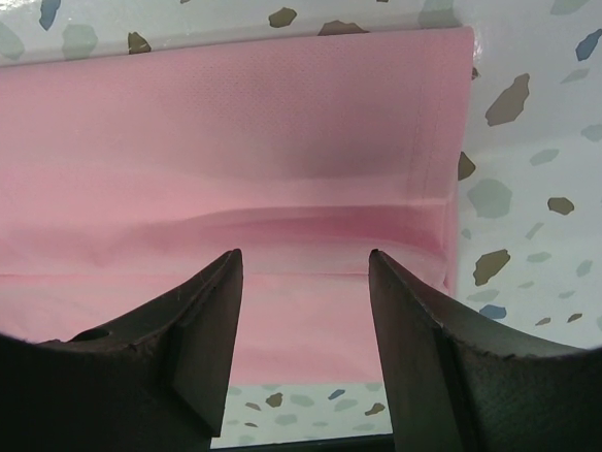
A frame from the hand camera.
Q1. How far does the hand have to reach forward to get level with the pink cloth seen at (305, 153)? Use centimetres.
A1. 4.9 cm.

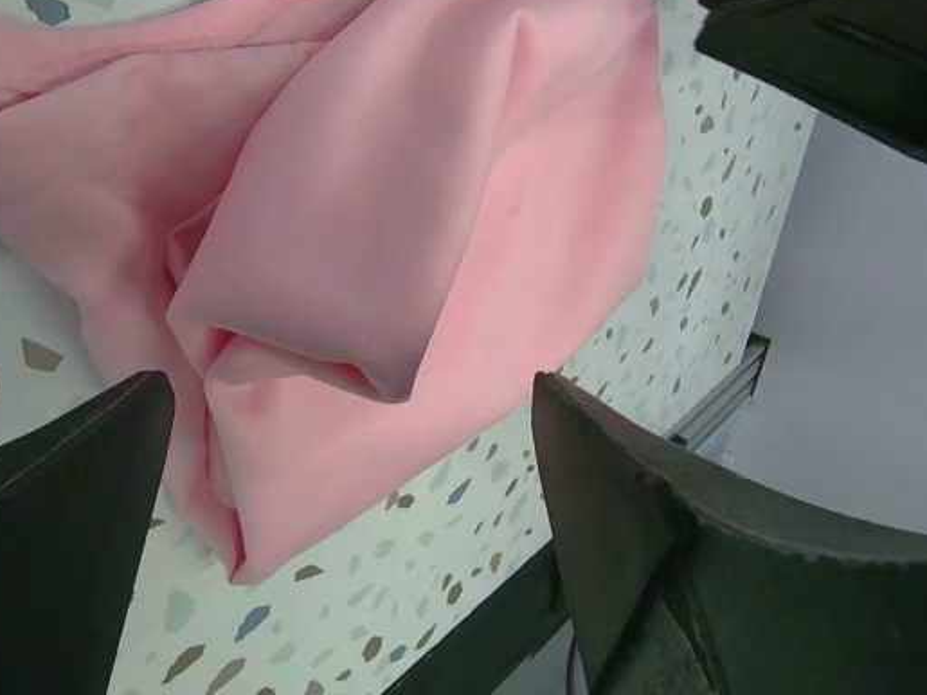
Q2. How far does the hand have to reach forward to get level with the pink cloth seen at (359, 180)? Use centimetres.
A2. 5.4 cm.

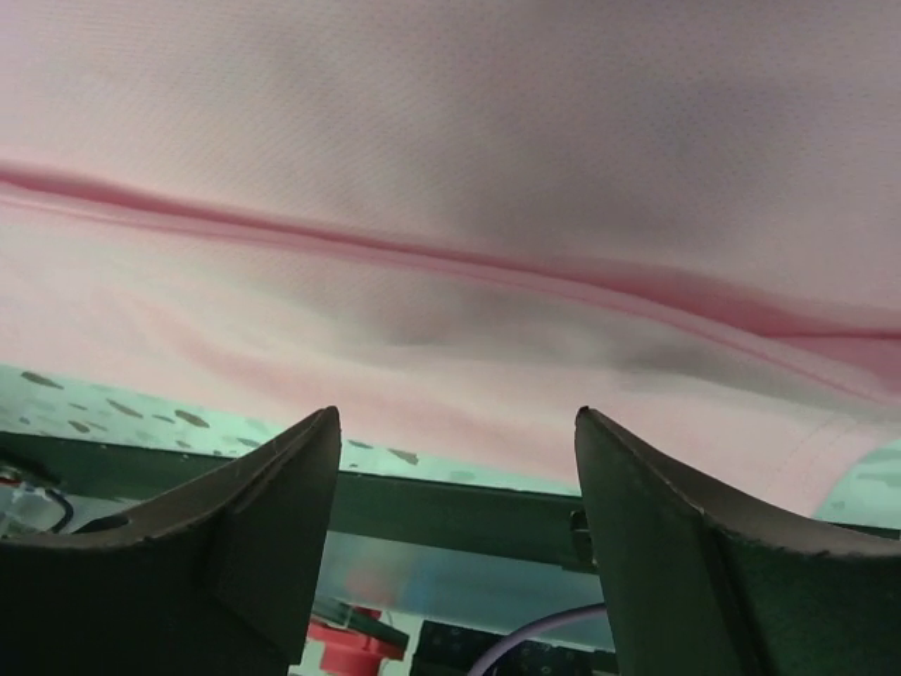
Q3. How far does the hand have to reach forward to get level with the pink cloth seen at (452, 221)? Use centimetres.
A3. 1.9 cm.

